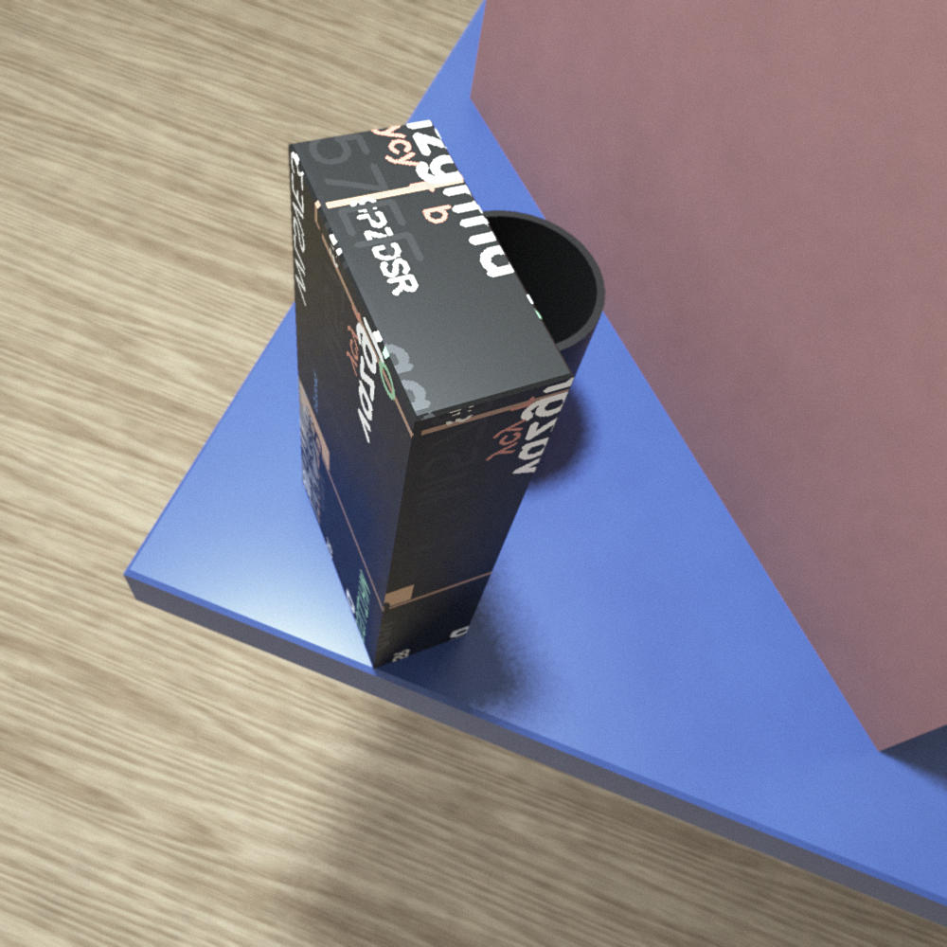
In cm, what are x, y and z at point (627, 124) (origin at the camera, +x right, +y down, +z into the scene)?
(6.3, -14.3, 36.2)

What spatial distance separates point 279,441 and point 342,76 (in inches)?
69.13

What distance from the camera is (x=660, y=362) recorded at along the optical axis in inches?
15.43

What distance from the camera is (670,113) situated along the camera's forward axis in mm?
335

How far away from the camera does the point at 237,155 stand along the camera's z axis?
1733mm

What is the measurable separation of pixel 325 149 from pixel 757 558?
249mm

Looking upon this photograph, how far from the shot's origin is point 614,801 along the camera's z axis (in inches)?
48.60

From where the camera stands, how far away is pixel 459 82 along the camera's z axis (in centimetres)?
49.1

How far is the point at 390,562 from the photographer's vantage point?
0.24m

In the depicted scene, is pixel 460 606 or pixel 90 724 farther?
pixel 90 724

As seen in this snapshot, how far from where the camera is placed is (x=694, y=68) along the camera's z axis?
0.32 m

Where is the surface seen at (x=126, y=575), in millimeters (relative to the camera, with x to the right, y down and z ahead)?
(-129, 38, 328)

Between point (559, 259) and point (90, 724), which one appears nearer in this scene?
point (559, 259)

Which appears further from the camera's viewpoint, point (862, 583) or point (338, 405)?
point (862, 583)

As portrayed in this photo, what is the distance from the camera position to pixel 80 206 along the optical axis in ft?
5.29

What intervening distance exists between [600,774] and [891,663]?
0.366 feet

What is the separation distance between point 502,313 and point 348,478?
8.8 centimetres

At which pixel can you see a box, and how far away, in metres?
(412, 381), 0.181 metres
